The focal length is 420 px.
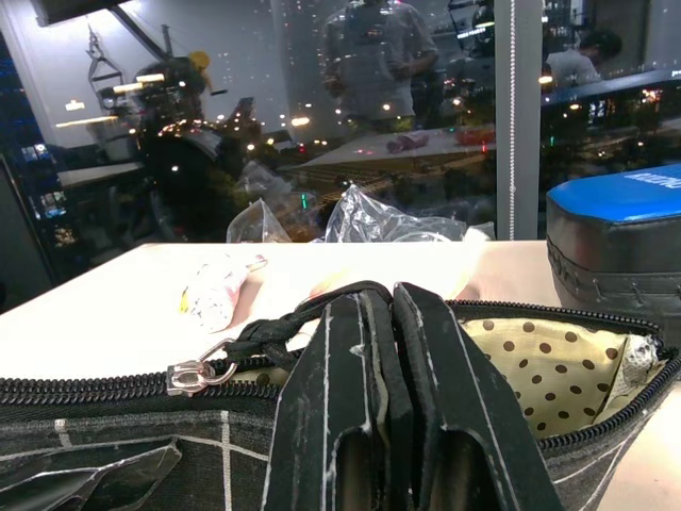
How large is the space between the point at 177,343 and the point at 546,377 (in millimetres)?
378

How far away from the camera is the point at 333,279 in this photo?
0.507m

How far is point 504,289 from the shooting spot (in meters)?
0.430

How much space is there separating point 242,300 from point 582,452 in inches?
16.65

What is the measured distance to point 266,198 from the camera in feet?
3.512

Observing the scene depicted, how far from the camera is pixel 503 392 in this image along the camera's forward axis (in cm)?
6.4

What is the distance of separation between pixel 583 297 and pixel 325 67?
2.690ft

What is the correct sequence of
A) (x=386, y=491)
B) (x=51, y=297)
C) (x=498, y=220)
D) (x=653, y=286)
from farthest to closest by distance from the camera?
(x=498, y=220)
(x=51, y=297)
(x=653, y=286)
(x=386, y=491)

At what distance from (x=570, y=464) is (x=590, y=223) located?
0.226 m

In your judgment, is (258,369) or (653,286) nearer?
(258,369)

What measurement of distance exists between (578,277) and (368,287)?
27.4 centimetres

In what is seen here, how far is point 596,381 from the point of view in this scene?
127 millimetres

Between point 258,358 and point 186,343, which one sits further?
point 186,343

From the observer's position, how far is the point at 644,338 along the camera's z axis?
0.124 meters

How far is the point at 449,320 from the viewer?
0.078 meters

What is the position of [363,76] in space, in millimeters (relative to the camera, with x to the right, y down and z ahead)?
(62, -404, 940)

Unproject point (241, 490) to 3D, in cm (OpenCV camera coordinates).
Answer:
(-2.5, 6.1, 10.8)

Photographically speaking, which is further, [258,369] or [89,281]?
[89,281]

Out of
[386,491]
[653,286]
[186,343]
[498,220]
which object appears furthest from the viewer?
[498,220]

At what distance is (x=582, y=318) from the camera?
128 millimetres

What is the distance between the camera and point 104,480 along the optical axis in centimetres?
10.0

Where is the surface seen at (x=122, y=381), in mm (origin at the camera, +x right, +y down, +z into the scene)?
(-51, 30, 100)
